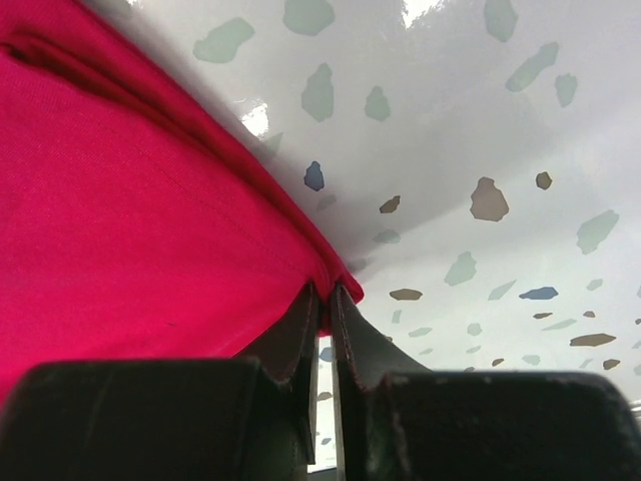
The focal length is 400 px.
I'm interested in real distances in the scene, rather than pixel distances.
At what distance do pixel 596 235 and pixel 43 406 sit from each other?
16.7 cm

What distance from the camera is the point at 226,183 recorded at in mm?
121

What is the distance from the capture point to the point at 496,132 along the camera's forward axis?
0.374 ft

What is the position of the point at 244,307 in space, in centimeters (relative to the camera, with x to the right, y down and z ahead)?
(-3.4, 2.5, 16.2)

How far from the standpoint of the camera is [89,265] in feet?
0.473

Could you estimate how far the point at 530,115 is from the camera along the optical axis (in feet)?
0.361

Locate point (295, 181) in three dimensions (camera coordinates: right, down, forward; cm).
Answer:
(-1.1, -2.1, 12.7)

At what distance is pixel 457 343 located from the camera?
19.9 centimetres

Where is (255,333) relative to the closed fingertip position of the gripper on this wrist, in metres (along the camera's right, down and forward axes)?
(-0.030, 0.020, 0.022)

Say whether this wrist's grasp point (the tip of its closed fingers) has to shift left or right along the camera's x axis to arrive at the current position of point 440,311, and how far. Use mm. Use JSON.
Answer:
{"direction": "right", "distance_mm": 52}

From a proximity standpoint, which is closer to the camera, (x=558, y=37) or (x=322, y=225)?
(x=558, y=37)

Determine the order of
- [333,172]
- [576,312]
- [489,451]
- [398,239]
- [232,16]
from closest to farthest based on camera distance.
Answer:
[489,451] → [232,16] → [333,172] → [398,239] → [576,312]

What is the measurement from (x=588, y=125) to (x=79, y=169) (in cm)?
15.0

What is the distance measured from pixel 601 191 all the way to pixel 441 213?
0.052m

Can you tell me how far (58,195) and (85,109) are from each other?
0.034 m

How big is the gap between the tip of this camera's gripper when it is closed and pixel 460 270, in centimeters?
5.6

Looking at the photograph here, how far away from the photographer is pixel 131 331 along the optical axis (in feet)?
0.581

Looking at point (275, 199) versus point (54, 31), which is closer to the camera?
point (54, 31)

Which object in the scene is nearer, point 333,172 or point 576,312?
point 333,172

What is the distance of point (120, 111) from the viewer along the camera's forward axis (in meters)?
0.106

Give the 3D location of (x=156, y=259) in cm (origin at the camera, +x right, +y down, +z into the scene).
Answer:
(-6.3, 0.4, 14.3)

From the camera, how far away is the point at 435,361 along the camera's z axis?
0.699ft

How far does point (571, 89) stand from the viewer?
105mm

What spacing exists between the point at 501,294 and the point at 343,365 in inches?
4.64

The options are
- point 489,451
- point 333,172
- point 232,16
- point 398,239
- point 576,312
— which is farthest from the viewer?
point 576,312

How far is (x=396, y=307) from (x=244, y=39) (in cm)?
12.3

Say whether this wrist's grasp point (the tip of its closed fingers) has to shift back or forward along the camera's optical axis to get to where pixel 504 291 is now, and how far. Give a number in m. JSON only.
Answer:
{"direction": "forward", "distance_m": 0.019}
